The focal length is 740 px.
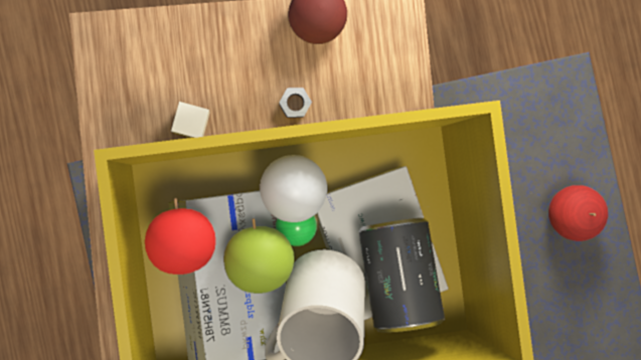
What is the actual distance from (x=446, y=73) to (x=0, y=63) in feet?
2.873

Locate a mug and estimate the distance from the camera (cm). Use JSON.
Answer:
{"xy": [320, 328], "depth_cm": 76.4}

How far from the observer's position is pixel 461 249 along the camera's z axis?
0.852 m

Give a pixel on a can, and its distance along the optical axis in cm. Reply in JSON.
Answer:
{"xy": [402, 275], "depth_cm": 74.4}

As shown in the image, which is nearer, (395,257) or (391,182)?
(395,257)

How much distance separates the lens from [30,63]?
1402mm

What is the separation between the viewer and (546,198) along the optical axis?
34.92 inches

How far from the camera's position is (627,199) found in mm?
1542

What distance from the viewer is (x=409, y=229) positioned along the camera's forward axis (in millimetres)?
751

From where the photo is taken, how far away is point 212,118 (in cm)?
84.0

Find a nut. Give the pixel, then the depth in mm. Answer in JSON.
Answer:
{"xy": [295, 93], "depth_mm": 834}

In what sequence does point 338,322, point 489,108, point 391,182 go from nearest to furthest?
point 489,108 < point 338,322 < point 391,182

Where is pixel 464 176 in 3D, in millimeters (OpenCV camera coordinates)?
(156, -4, 806)

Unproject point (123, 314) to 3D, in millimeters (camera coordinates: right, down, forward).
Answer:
(-178, 121, 661)

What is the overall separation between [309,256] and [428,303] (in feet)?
0.419

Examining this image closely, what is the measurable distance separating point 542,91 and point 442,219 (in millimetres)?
197

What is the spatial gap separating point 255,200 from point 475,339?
0.945ft

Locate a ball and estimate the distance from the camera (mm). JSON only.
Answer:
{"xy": [317, 13], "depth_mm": 789}

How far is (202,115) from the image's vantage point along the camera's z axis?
0.806 metres

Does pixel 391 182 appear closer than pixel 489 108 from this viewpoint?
No

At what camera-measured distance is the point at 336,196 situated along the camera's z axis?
32.16 inches
